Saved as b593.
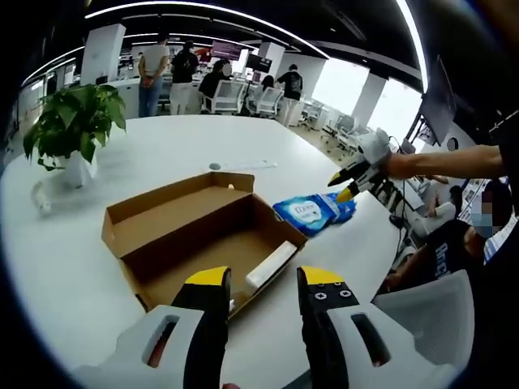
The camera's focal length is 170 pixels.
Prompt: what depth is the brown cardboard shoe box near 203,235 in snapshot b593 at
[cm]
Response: Approx. 30.6 centimeters.

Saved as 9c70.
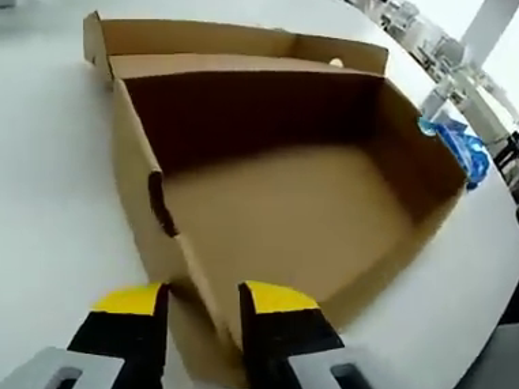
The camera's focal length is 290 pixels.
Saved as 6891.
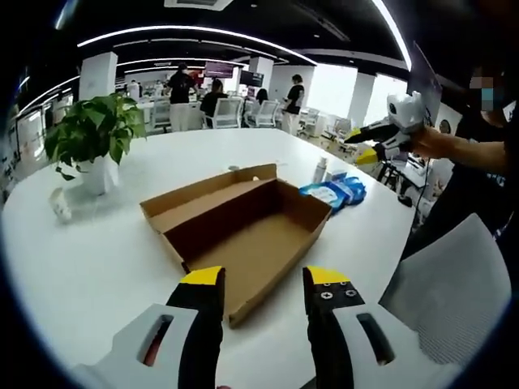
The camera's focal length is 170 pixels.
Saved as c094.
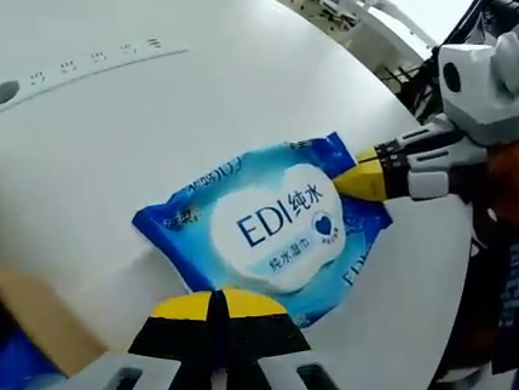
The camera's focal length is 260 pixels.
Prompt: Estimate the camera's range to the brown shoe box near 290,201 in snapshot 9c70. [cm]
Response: Approx. 23.3 centimeters.

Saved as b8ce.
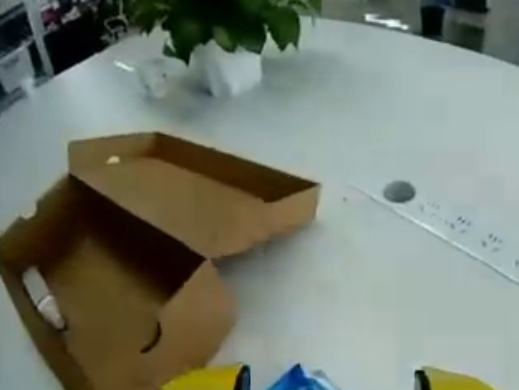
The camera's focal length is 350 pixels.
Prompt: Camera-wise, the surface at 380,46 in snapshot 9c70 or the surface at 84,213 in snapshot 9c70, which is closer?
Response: The surface at 84,213 in snapshot 9c70.

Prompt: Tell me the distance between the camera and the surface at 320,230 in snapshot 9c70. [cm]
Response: Approx. 22.5 centimeters.

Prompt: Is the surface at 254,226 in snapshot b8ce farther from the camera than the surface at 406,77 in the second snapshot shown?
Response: Nope.

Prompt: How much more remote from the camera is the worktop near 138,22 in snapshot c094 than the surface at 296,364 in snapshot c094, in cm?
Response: Approx. 24.4 centimeters.

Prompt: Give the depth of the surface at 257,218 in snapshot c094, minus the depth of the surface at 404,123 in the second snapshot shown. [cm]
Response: -14.3 centimeters.

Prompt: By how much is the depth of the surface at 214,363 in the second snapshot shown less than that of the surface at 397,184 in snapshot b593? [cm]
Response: 64.1 centimeters.

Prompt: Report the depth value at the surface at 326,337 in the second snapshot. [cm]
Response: Approx. 7.8 centimeters.

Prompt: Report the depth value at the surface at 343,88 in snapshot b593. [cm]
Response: Approx. 419.8 centimeters.

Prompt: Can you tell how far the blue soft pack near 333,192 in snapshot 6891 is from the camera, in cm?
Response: Approx. 52.9 centimeters.

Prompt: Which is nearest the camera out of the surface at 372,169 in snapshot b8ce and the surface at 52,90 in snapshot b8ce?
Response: The surface at 372,169 in snapshot b8ce.

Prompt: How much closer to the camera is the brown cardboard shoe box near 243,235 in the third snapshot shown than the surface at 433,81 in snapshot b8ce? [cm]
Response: 26.0 centimeters.

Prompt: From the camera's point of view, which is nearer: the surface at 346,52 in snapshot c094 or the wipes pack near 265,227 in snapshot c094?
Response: The wipes pack near 265,227 in snapshot c094.

